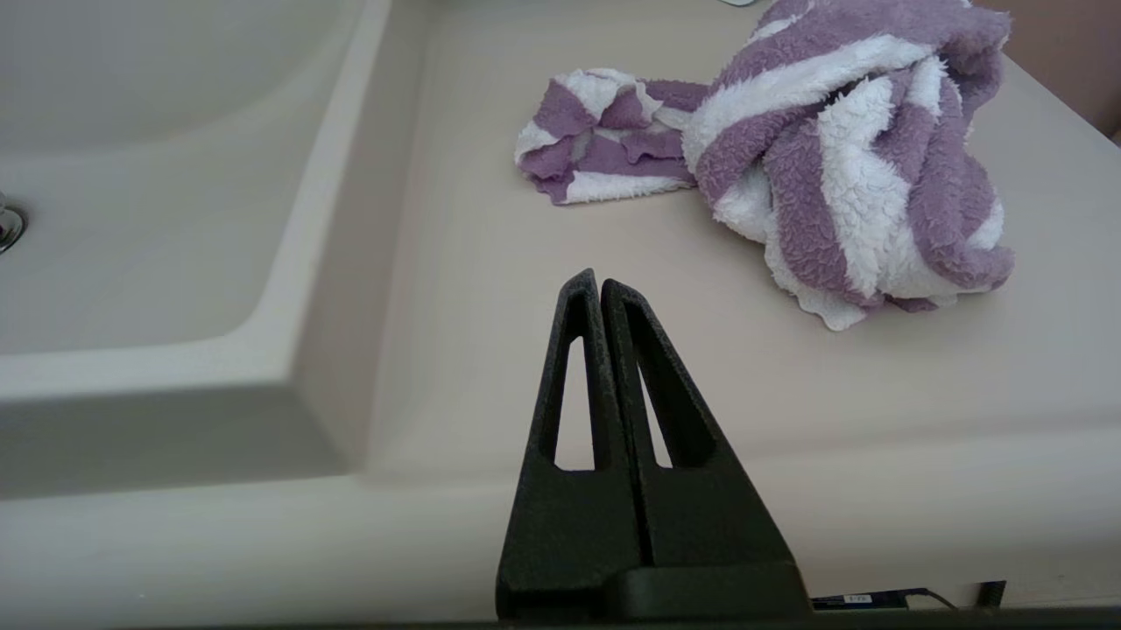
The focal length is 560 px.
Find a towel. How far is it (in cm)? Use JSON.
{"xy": [823, 149], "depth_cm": 19.9}
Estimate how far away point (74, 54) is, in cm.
36.1
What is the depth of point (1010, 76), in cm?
33.9
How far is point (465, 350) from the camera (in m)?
0.23
